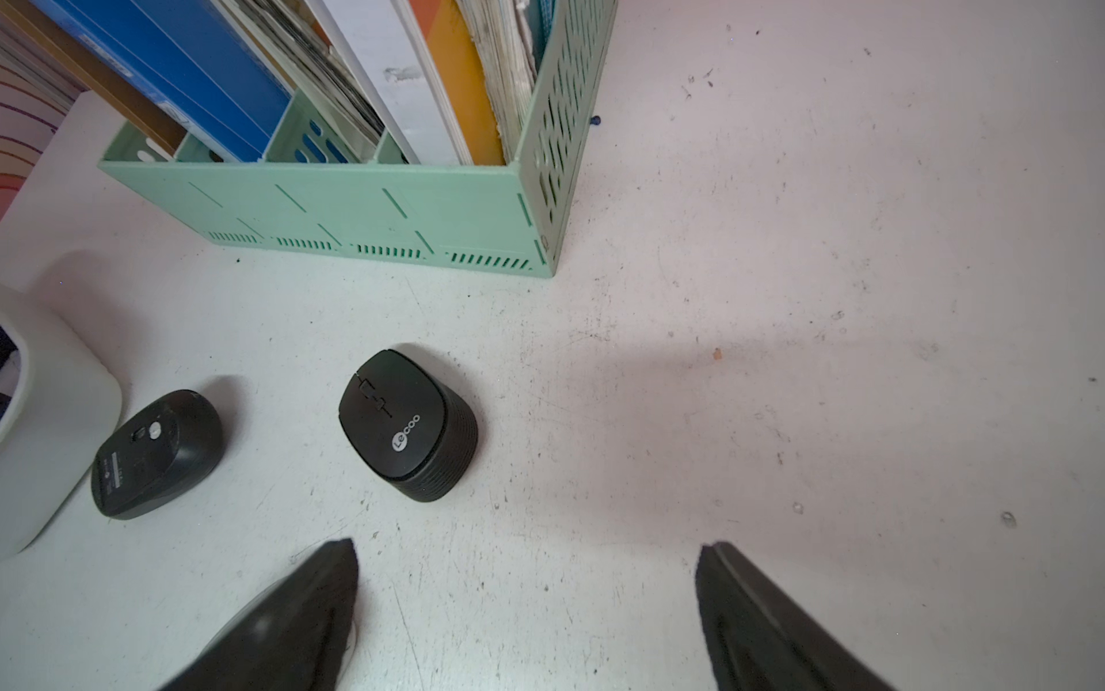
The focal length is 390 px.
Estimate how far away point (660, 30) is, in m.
0.312
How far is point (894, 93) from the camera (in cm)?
24.3
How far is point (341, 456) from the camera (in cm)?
25.0
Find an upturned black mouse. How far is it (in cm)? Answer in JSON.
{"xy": [157, 455], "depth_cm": 24.8}
